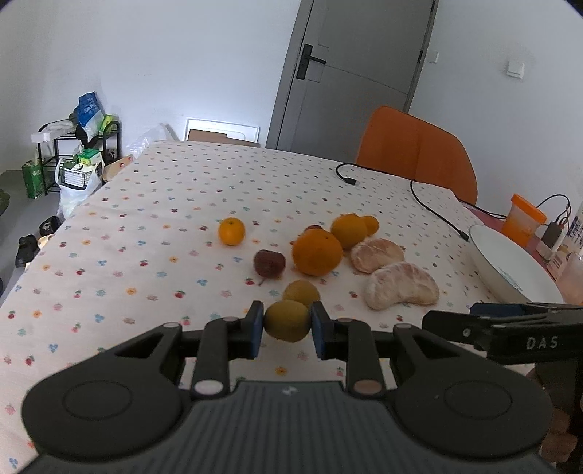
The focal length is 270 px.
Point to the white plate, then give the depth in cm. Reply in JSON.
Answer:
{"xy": [510, 263], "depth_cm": 35.1}

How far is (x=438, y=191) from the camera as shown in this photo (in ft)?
1.917

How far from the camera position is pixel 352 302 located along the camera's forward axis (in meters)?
0.221

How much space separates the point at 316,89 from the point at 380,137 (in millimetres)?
1019

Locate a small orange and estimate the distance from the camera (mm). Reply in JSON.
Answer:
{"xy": [231, 231], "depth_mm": 238}

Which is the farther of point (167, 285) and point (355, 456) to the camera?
point (167, 285)

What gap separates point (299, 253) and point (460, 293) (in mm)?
196

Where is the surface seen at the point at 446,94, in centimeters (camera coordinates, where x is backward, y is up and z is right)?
(-121.1, 86.2, 90.7)

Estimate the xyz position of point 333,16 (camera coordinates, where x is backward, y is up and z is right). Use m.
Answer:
(-1.194, 1.369, 0.260)

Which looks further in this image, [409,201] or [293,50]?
[293,50]

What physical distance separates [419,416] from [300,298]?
0.143 meters

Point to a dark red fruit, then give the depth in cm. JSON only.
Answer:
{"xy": [270, 263], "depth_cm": 21.4}

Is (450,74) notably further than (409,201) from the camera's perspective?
Yes

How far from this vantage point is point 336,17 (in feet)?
3.937

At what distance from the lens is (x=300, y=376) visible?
156 millimetres

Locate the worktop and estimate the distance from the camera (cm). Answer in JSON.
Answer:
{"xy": [146, 226], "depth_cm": 23.8}

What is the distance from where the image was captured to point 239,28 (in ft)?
3.956

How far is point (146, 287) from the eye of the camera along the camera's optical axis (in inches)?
7.16

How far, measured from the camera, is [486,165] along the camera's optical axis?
980 millimetres

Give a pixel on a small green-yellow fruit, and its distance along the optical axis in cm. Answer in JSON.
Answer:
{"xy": [287, 321], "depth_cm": 13.4}

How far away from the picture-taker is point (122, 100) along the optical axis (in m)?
1.322

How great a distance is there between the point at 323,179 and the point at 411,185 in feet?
0.735
